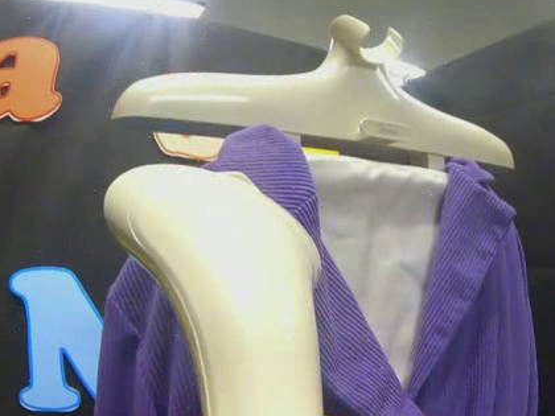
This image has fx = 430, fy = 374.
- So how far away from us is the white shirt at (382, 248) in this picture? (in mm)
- ~302 mm.
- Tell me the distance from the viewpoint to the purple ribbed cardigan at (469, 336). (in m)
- ~0.290 m.
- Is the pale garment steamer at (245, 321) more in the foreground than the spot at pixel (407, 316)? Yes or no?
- Yes.
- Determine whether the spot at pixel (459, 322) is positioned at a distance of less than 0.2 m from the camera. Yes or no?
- No.
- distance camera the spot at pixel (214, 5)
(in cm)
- ~247.8 cm.
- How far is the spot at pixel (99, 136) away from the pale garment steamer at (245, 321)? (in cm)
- ~80.8 cm.
